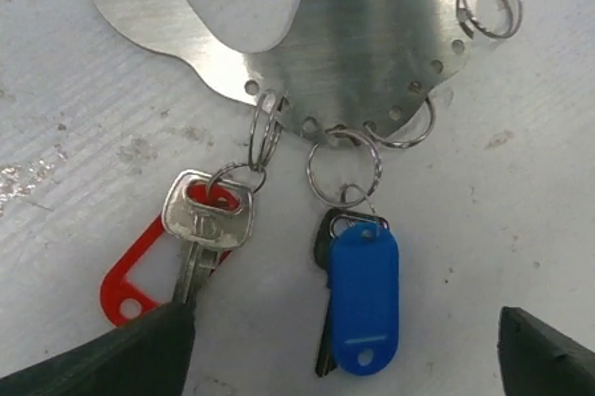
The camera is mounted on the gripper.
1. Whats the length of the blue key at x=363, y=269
48 millimetres
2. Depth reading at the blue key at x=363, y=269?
172 millimetres
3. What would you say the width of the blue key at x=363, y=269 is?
21 millimetres
